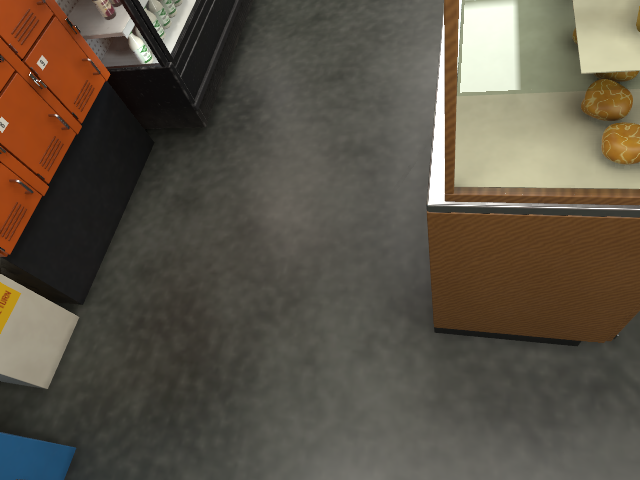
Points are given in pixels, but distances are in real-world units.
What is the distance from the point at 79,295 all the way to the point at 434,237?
71.30 inches

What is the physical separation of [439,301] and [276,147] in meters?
1.354

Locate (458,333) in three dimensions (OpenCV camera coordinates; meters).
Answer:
(0.524, 0.354, 1.779)

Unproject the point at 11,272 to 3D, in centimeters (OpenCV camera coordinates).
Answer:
(-131.9, 13.9, 201.0)

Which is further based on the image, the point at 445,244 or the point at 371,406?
the point at 371,406

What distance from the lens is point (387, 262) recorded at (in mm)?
2018

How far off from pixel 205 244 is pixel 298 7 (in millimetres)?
1800

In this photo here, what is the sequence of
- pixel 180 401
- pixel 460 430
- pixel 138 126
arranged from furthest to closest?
pixel 138 126
pixel 180 401
pixel 460 430

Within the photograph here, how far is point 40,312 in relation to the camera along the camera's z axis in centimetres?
202.7

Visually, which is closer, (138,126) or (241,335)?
(241,335)

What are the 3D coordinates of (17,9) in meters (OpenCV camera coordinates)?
(-1.171, -0.892, 1.819)

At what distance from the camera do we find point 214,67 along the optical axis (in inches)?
106.07

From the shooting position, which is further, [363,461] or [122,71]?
[122,71]

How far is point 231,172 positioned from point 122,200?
60.2cm

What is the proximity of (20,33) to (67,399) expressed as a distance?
4.962 ft

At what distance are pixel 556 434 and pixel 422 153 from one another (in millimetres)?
1309

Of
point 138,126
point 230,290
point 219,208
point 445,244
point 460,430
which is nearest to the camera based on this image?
point 445,244

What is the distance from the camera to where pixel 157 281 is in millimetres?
2242

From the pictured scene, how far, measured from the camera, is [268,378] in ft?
6.167

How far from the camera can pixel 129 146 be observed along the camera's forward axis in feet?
8.329

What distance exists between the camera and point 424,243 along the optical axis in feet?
6.639

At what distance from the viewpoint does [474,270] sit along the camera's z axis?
4.241 ft

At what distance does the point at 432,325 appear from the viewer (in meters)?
1.837
